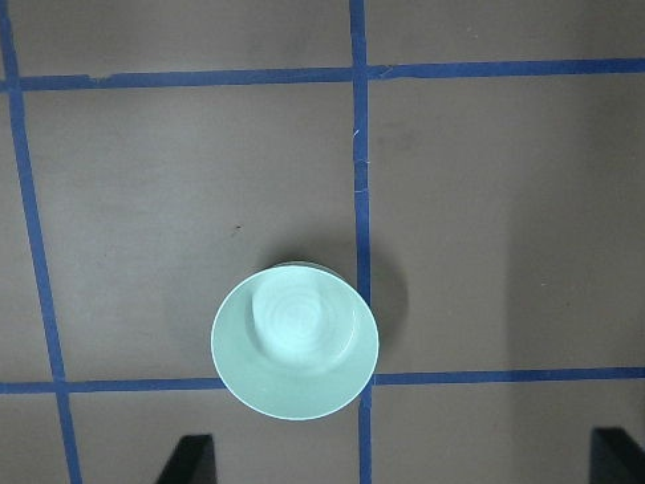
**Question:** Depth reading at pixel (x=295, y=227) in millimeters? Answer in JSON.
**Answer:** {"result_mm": 460}

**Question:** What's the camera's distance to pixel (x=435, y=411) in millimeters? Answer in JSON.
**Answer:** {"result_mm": 499}

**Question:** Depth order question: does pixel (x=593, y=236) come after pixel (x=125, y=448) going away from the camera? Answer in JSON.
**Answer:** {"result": false}

